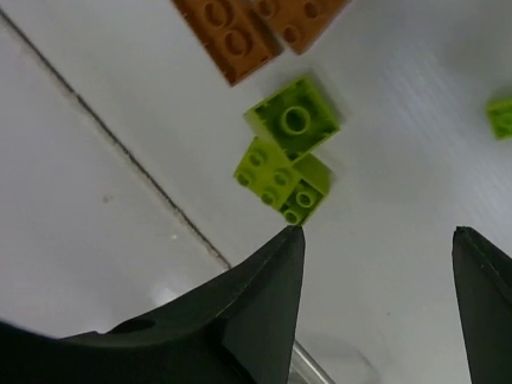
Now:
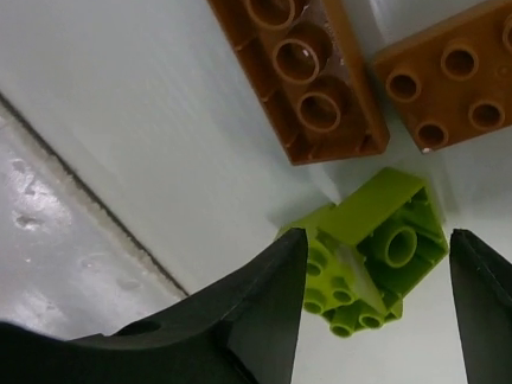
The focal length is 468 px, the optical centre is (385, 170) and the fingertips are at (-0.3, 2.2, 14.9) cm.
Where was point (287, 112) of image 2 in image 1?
[219, 50]
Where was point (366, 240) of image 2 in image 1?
[271, 120]
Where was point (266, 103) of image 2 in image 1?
[206, 47]
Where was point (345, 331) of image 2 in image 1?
[293, 216]
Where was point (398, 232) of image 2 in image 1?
[290, 109]
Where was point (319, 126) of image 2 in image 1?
[237, 54]
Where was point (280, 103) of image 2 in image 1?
[214, 46]
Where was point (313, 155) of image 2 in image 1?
[238, 74]
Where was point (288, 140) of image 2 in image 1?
[224, 69]
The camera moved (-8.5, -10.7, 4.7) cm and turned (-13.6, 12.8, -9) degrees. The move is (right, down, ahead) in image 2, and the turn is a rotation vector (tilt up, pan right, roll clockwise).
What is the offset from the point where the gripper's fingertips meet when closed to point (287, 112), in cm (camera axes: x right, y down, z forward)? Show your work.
Match in image 1: (219, 50)
Lens distortion: small
With the camera's turn undone = (219, 50) rotated by (13.6, -12.8, 9) degrees = (98, -143)
Disparity in y = -143 - 112 = -255 px
Pixels from centre = -143 - 170 = -313 px
Depth = (focal length · move down - pixels from centre · move ahead) / disparity = (468 · (-10.7) - (-313) · 4.7) / (-255) = (-5007.6 - (-1471.1)) / (-255) = -3536.5 / (-255) = 13.9 cm
Right of the camera = (x - centre x) · depth / focal length = (287 - 385) · 13.9 / 468 = -2.9 cm
Down from the camera = (y - centre y) · depth / focal length = (112 - 170) · 13.9 / 468 = -1.7 cm
Offset = (right, down, depth) - fingertips = (-2.9, -1.7, 13.9) - (-0.3, 2.2, 14.9) = (-2.6, -3.9, -1.0) cm
Between the fingers? no
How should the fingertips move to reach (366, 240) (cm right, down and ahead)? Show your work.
Match in image 1: (271, 120)
Lens distortion: small
With the camera's turn undone = (271, 120) rotated by (13.6, -12.8, 9) degrees = (161, -37)
Disparity in y = -37 - 240 = -277 px
Pixels from centre = -37 - 170 = -207 px
Depth = (focal length · move down - pixels from centre · move ahead) / disparity = (468 · (-10.7) - (-207) · 4.7) / (-277) = (-5007.6 - (-972.9)) / (-277) = -4034.7 / (-277) = 14.6 cm
Right of the camera = (x - centre x) · depth / focal length = (366 - 385) · 14.6 / 468 = -0.6 cm
Down from the camera = (y - centre y) · depth / focal length = (240 - 170) · 14.6 / 468 = 2.2 cm
Offset = (right, down, depth) - fingertips = (-0.6, 2.2, 14.6) - (-0.3, 2.2, 14.9) = (-0.3, 0.0, -0.3) cm
Between the fingers? yes
